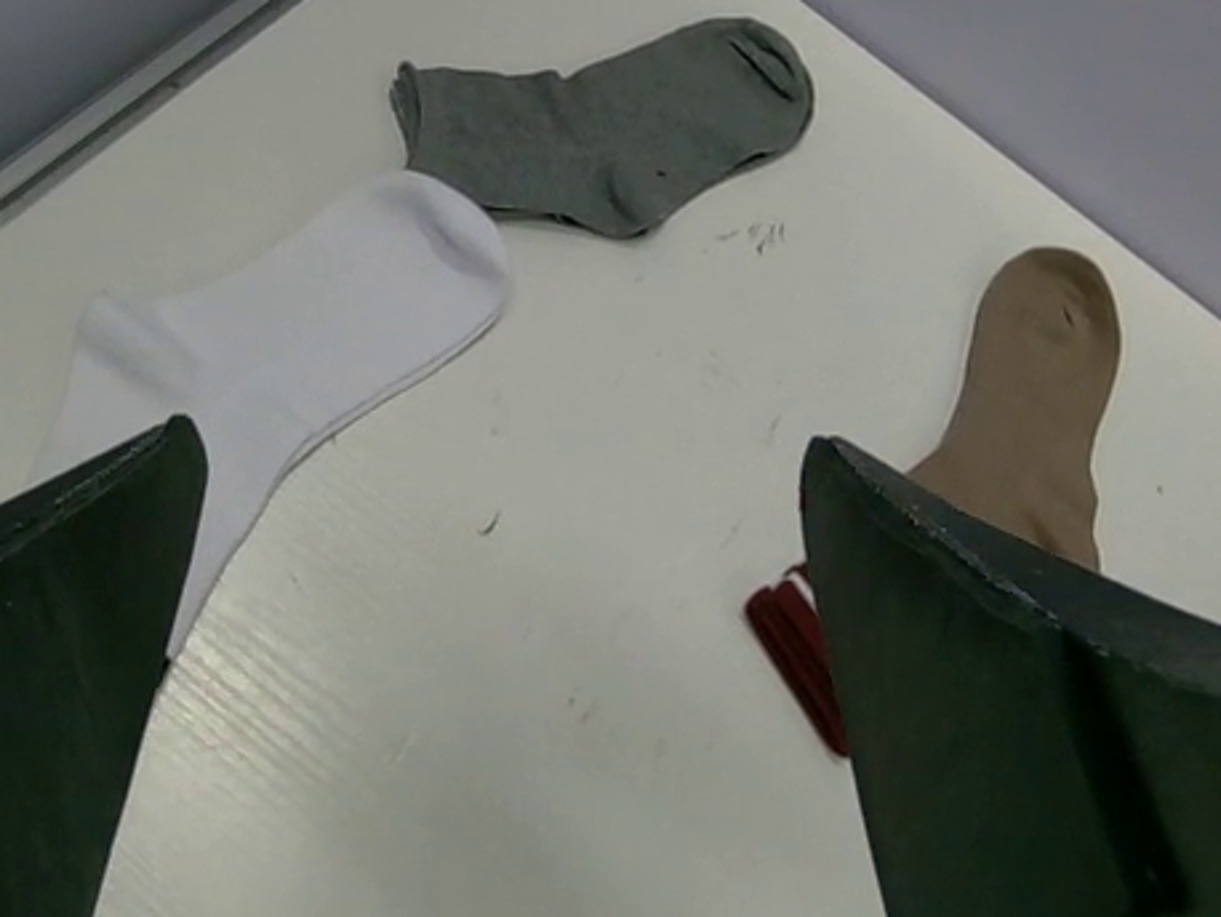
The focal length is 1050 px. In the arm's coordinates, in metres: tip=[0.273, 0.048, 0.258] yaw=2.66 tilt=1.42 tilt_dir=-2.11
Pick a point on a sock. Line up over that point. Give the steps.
Sock: at (603, 150)
Spot straight below the gripper: (273, 731)
Offset right in the image ≈ 0.118 m
Offset up in the image ≈ 0.271 m
Image right, in the arm's axes = (cos(yaw), sin(yaw)) = (cos(2.66), sin(2.66)) = (-0.886, 0.463)
Image up, in the arm's axes = (-sin(yaw), cos(yaw)) = (-0.463, -0.886)
Move = offset right × image right + offset up × image up = 0.118 × (-0.886, 0.463) + 0.271 × (-0.463, -0.886) = (-0.230, -0.185) m
Target = tip + move = (0.273, 0.048) + (-0.230, -0.185) = (0.043, -0.137) m
Length of the move = √((-0.230)² + (-0.185)²) = 0.295 m
Already lined up (within 0.02 m)? 0.295 ≥ 0.02, so no
